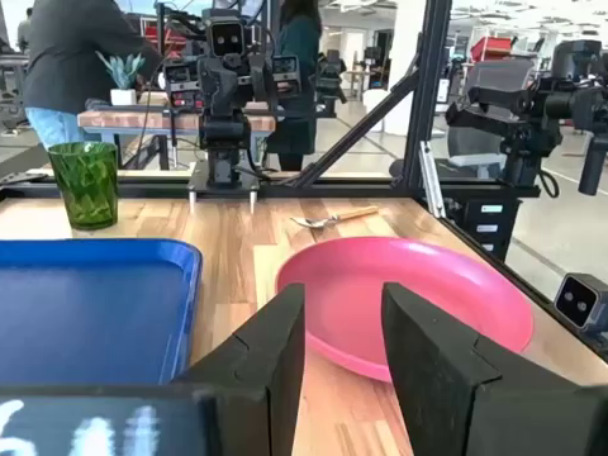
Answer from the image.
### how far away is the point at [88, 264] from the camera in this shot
About 49.9cm.

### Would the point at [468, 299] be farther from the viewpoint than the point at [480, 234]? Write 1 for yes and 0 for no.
0

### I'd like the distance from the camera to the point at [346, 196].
Its depth is about 79.5cm.

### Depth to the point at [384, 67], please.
It's about 466.8cm away.

